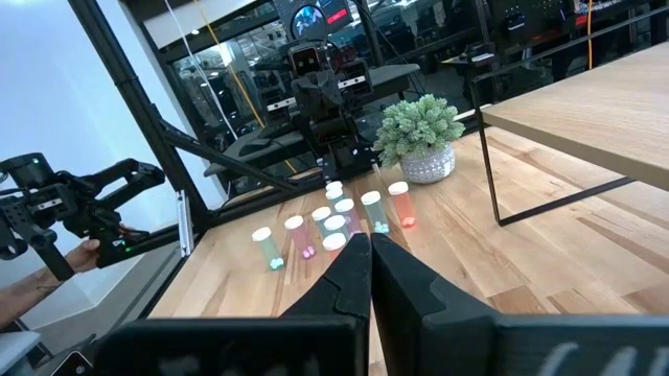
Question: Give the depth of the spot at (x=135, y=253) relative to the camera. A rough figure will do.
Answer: approx. 0.79 m

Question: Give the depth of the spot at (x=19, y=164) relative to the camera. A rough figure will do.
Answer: approx. 0.62 m

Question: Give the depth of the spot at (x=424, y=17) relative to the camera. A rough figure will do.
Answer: approx. 3.44 m

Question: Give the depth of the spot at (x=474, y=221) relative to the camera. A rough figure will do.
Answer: approx. 0.43 m

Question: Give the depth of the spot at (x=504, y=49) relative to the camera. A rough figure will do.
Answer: approx. 2.15 m

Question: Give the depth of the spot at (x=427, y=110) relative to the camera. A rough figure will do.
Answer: approx. 0.55 m

